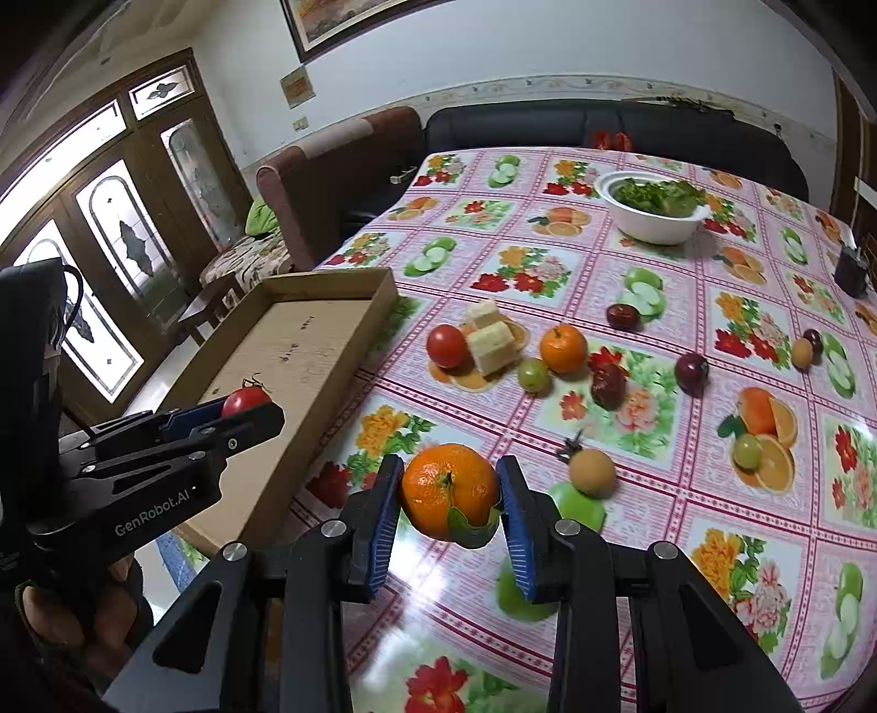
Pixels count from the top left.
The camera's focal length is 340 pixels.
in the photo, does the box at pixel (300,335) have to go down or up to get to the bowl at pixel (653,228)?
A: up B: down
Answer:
A
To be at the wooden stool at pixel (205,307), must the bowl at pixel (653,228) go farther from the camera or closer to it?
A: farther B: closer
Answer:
A
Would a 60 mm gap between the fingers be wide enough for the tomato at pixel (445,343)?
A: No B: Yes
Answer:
B
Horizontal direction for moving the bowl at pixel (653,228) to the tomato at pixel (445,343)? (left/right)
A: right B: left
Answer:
B
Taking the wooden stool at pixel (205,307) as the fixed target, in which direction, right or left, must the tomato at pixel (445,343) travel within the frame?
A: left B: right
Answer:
A
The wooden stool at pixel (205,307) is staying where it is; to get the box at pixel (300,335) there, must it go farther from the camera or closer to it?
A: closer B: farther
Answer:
B
